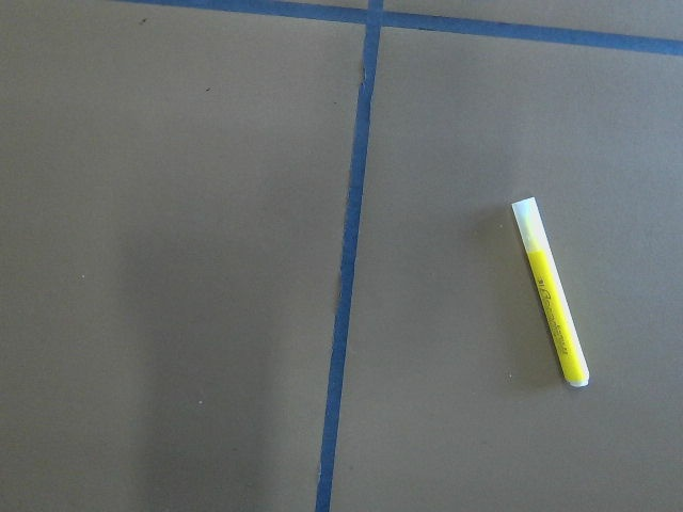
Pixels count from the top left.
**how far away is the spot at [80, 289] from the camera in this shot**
Maybe 34.5 centimeters.

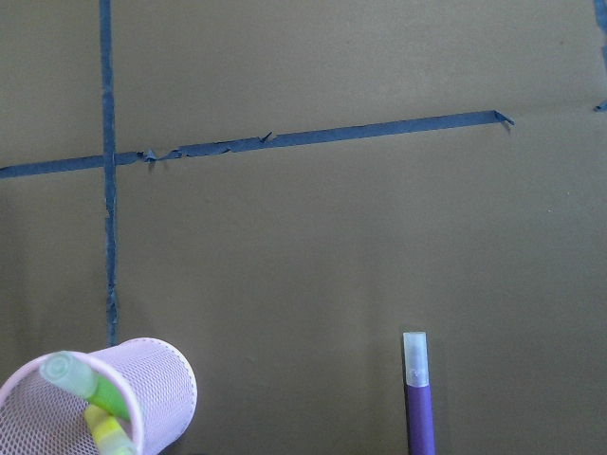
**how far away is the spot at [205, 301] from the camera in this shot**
Maybe 33.6 centimeters.

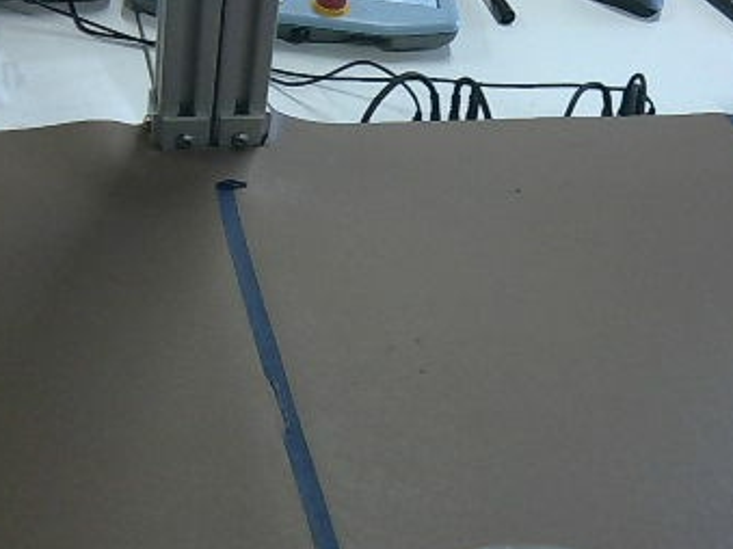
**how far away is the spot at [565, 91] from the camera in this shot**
Maybe 93.8 centimeters.

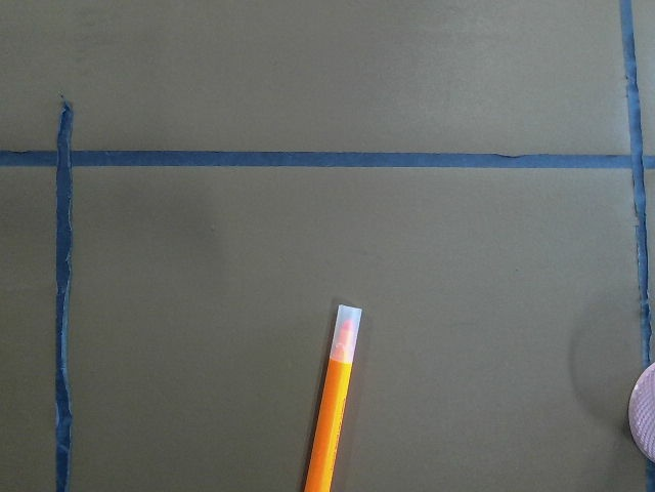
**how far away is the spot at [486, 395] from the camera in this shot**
Maybe 32.9 centimeters.

